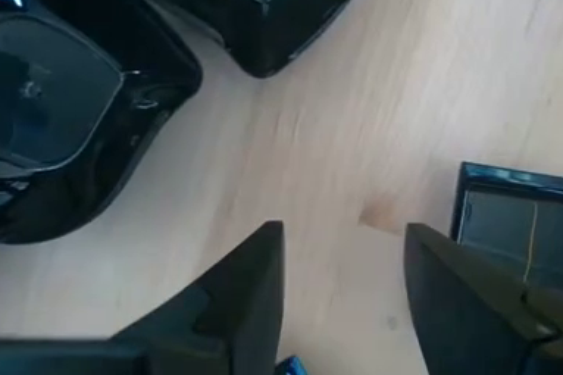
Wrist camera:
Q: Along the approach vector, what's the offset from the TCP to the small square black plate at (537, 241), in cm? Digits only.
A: 5.2
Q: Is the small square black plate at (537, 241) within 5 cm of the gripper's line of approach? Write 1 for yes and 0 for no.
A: 0
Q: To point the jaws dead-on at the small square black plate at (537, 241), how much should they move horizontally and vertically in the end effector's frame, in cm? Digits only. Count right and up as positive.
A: 7.2, -2.4
